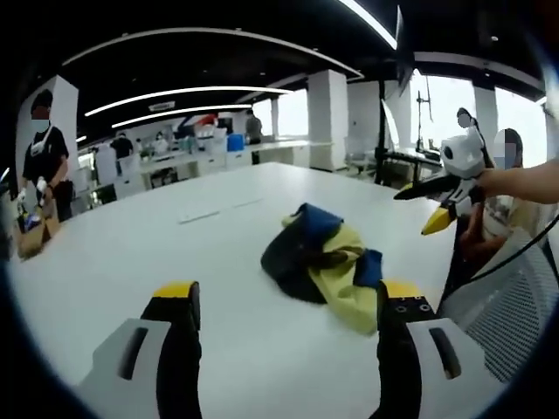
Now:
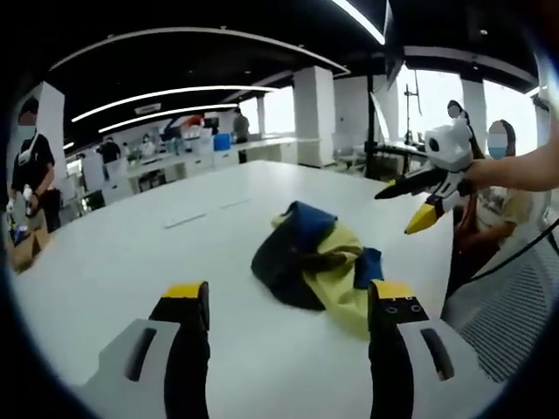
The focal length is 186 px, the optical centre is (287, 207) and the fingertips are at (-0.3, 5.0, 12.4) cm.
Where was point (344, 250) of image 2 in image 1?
[347, 249]
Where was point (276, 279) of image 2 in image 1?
[283, 274]
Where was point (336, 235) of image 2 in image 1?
[341, 236]
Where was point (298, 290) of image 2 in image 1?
[303, 285]
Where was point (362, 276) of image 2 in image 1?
[362, 274]
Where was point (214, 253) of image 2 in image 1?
[225, 249]
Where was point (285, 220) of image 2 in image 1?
[294, 220]
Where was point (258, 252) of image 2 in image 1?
[267, 249]
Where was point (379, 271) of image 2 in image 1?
[379, 271]
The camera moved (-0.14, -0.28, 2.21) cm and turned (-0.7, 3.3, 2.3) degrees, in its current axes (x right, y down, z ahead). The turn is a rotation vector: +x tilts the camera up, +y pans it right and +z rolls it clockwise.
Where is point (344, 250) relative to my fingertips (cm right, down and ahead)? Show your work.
Same point in image 1: (347, 249)
Lens distortion: small
With the camera's turn undone = (347, 249) rotated by (0.7, -3.3, -2.3) degrees = (337, 244)
Disparity in x = 337 - 344 = -7 px, too small to triangulate
Depth by eye ~ 25.1 cm
Right of the camera ~ 8.2 cm
Down from the camera ~ 6.1 cm
Offset = (right, down, depth) - fingertips = (8.2, 6.1, 25.1) - (-0.3, 5.0, 12.4) = (8.5, 1.1, 12.7) cm
If I closed now, would that point be between the fingertips? no
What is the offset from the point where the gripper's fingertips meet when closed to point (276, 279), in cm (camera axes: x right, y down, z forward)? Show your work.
Same point in image 1: (283, 274)
Lens distortion: small
With the camera's turn undone = (283, 274) rotated by (0.7, -3.3, -2.3) degrees = (275, 272)
Disparity in y = 272 - 279 = -7 px, too small to triangulate
Depth by eye ~ 24.0 cm
Right of the camera ~ -1.5 cm
Down from the camera ~ 9.9 cm
Offset = (right, down, depth) - fingertips = (-1.5, 9.9, 24.0) - (-0.3, 5.0, 12.4) = (-1.2, 4.9, 11.6) cm
If I closed now, would that point be between the fingertips? no
